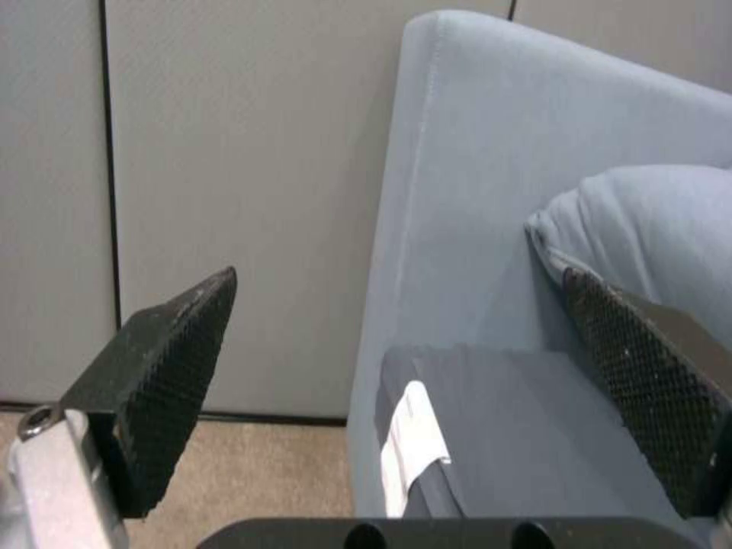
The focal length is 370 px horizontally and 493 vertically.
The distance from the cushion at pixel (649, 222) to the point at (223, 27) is 45.0 cm.
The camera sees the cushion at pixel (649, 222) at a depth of 29.4 cm.
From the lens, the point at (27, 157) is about 44.6 cm away.
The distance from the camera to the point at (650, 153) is 37.6 cm.
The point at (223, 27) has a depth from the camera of 42.5 cm.
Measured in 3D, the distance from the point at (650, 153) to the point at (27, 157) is 70.7 cm.
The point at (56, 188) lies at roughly 46.4 cm from the camera.
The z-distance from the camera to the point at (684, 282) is 25.6 cm.
